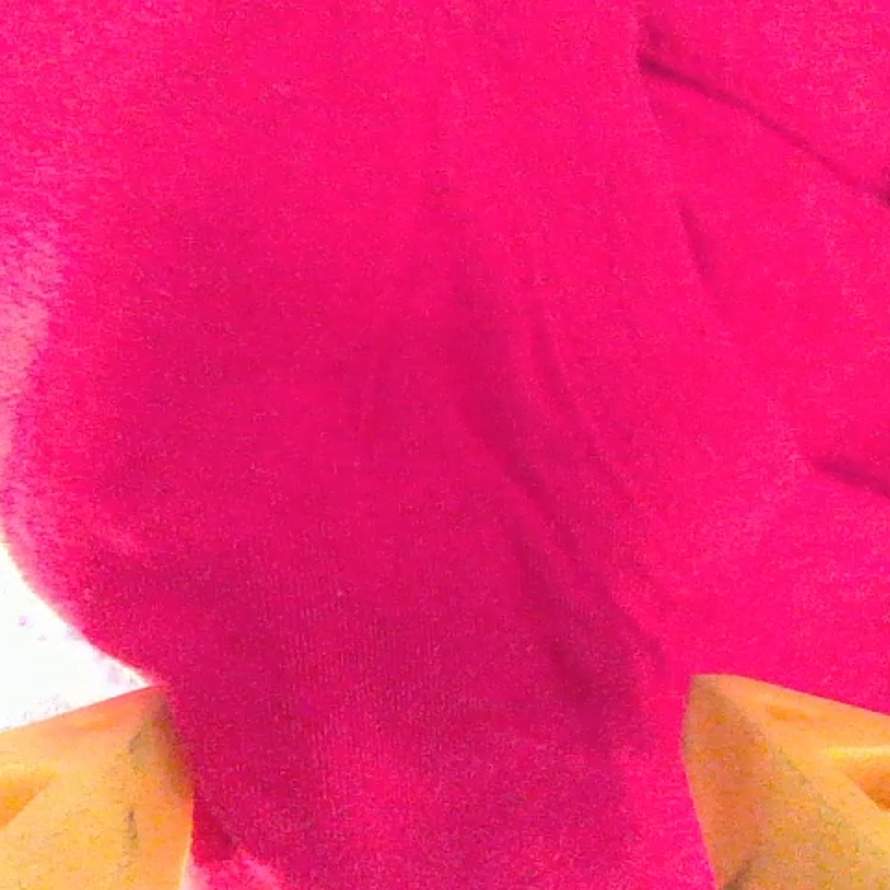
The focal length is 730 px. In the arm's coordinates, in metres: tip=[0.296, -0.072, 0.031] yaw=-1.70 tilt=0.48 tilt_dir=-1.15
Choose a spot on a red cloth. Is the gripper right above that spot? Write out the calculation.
Red cloth: pixel (442, 379)
Spot straight below the gripper: (415, 690)
Gap right in the image ≈ 0.006 m
Gap up in the image ≈ 0.042 m
Image right, in the arm's axes = (cos(yaw), sin(yaw)) = (cos(-1.70), sin(-1.70)) = (-0.129, -0.992)
Image up, in the arm's axes = (-sin(yaw), cos(yaw)) = (0.992, -0.129)
Move = gap right * image right + gap up * image up = 0.006 * (-0.129, -0.992) + 0.042 * (0.992, -0.129) = (0.041, -0.011) m
Goal = tip + move = (0.296, -0.072) + (0.041, -0.011) = (0.337, -0.083) m
Distance to move = sqrt(0.041^2 + (-0.011)^2) = 0.042 m
Lined up (within 0.02 m)? 0.042 >= 0.02, so no
